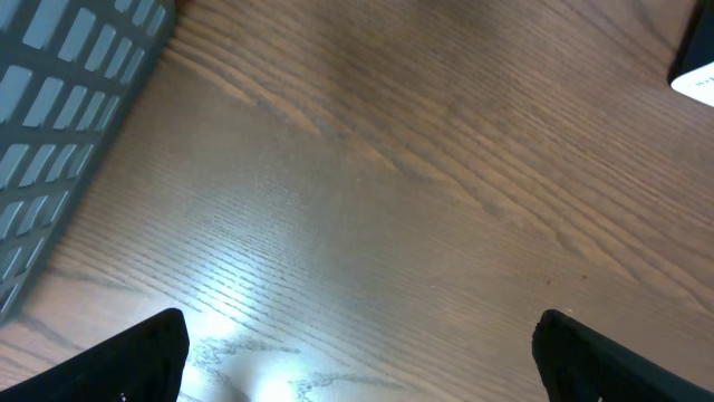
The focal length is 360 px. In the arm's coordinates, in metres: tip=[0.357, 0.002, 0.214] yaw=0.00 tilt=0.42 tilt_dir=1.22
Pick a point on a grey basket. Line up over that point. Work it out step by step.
Grey basket: at (80, 45)
Going straight down, the gripper lands at: (319, 223)
Error right in the picture: about -0.125 m
Error up in the picture: about 0.106 m
Picture right, in the arm's axes = (cos(yaw), sin(yaw)) = (cos(0.00), sin(0.00)) = (1.000, 0.000)
Picture up, in the arm's axes = (-sin(yaw), cos(yaw)) = (0.000, 1.000)
Move = error right * picture right + error up * picture up = -0.125 * (1.000, 0.000) + 0.106 * (0.000, 1.000) = (-0.125, 0.106) m
Target = tip + move = (0.357, 0.002) + (-0.125, 0.106) = (0.232, 0.108) m
Length of the move = sqrt((-0.125)^2 + 0.106^2) = 0.164 m
Lined up before the move (within 0.02 m)? 0.164 >= 0.02, so no
